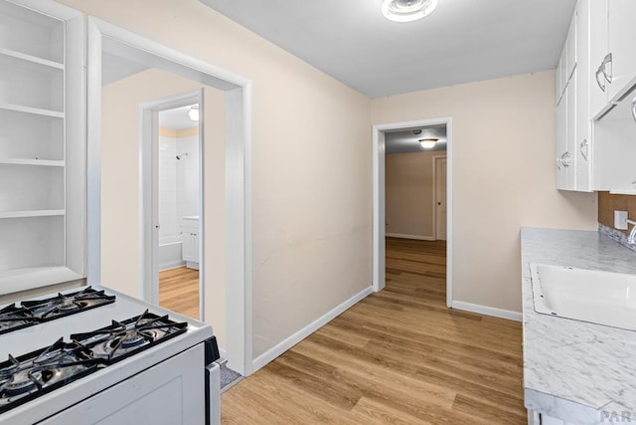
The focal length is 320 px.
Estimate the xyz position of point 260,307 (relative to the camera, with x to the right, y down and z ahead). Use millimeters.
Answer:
(-422, 698, 2346)

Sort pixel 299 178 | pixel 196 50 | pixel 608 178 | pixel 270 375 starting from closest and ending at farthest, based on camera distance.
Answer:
pixel 608 178, pixel 196 50, pixel 270 375, pixel 299 178

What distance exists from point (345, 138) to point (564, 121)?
1.86m

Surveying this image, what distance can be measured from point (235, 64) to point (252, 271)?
1.41 metres

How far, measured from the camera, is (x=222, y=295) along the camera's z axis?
2.45 m

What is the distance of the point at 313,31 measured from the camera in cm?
221

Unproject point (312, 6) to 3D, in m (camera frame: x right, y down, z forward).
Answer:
(-0.03, -1.24, 1.91)

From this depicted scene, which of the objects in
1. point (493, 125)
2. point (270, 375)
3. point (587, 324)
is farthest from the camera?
point (493, 125)

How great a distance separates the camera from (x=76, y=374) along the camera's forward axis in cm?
72

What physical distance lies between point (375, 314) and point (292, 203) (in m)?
1.58

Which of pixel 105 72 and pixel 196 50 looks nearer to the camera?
pixel 196 50

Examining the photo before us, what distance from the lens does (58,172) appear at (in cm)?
133

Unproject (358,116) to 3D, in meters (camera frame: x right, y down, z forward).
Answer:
(0.46, -1.10, 3.65)

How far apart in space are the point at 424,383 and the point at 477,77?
2.80 meters

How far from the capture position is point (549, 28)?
214 cm

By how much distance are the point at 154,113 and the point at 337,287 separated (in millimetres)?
2452

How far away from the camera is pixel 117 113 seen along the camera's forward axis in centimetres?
312

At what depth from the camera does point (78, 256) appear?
4.38 ft

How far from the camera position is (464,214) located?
3.41 m

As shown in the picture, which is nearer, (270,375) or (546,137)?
(270,375)

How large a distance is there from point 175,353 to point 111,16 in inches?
59.4

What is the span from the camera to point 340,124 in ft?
10.9

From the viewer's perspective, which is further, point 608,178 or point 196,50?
point 196,50
